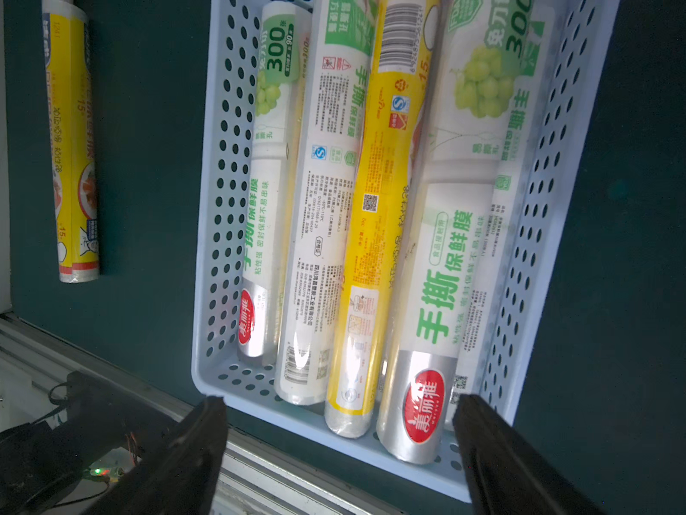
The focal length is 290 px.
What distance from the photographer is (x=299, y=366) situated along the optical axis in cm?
22.7

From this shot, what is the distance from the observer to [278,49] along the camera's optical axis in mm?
231

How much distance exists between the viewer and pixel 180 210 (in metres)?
0.342

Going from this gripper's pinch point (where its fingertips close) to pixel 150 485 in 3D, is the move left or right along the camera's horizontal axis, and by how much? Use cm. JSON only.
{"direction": "left", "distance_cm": 4.3}

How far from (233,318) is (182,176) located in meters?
0.173

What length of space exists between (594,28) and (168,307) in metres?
0.452

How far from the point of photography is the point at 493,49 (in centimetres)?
16.0

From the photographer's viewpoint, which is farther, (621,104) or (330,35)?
(621,104)

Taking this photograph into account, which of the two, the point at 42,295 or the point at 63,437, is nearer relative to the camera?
the point at 63,437

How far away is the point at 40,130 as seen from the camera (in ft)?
1.288

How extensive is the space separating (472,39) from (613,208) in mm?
172

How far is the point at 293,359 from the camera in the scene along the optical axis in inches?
8.92

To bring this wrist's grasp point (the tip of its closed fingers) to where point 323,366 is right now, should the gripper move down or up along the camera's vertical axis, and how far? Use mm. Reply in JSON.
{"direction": "down", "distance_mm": 31}

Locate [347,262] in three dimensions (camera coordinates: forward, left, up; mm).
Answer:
(210, -3, -3)

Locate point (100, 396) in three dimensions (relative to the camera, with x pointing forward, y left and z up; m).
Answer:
(0.402, 0.345, -0.183)

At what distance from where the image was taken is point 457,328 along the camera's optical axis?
0.629ft

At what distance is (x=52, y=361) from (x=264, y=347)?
1.383 feet

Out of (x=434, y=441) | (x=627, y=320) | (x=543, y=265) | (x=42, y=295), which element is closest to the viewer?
(x=543, y=265)

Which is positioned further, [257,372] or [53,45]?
[53,45]

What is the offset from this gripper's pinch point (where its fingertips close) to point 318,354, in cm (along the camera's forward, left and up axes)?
(13.1, 2.1, -2.1)

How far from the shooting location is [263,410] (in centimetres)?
24.4

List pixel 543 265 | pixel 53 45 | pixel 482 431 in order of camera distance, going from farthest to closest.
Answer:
pixel 53 45, pixel 543 265, pixel 482 431

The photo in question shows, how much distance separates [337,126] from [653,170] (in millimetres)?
237

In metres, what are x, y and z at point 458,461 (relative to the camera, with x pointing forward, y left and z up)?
(0.224, -0.087, -0.143)

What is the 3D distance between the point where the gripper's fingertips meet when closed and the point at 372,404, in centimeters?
14.6

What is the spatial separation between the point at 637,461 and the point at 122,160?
601 millimetres

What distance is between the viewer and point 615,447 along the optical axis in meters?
0.252
